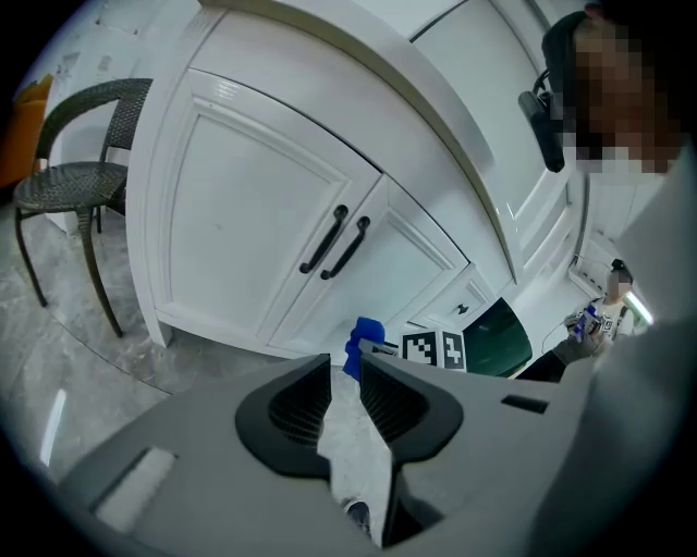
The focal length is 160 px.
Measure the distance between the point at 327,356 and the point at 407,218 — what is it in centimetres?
23.0

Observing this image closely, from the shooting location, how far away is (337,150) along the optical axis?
0.17 meters

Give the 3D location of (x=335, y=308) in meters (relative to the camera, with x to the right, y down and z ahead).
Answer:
(-0.025, 0.070, 0.341)

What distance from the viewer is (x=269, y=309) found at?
307mm

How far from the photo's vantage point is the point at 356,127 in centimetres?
15.7

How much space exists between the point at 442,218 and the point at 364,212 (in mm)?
143

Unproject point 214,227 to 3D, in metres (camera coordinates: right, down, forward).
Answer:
(-0.193, -0.069, 0.194)

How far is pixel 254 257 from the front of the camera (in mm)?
237

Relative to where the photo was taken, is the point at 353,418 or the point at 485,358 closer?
the point at 353,418

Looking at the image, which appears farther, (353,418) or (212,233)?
(353,418)

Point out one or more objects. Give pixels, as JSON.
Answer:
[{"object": "dark woven chair", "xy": [77, 184]}]

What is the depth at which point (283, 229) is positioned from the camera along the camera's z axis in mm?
221

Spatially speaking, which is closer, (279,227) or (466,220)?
(279,227)

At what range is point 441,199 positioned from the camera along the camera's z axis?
0.23 meters

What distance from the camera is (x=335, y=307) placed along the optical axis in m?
0.34

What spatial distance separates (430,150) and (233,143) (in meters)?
0.26

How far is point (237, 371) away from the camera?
444 millimetres

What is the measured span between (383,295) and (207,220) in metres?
0.34
